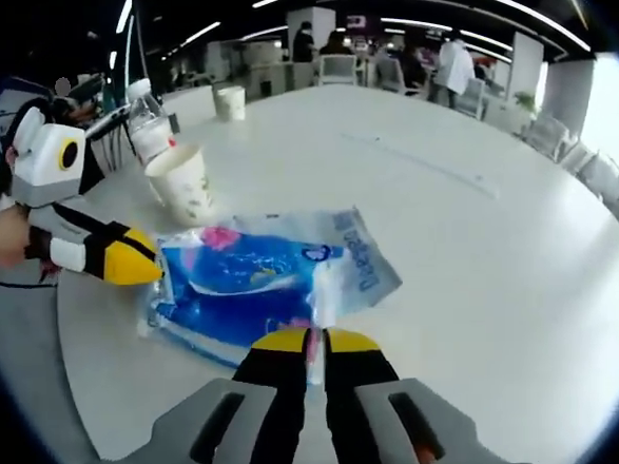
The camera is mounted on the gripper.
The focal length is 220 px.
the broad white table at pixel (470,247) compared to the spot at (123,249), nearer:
spot at (123,249)
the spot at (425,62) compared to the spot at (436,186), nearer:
spot at (436,186)
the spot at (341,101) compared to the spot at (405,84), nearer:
spot at (341,101)
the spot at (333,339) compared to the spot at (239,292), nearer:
spot at (333,339)
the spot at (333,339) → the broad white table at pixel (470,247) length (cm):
19.3
